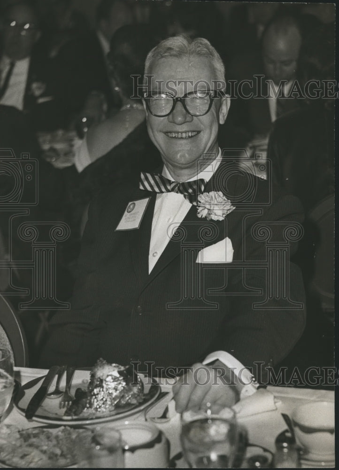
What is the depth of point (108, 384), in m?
2.278
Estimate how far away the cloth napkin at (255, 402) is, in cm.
226.5
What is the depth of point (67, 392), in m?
2.321
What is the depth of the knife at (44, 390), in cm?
231.5
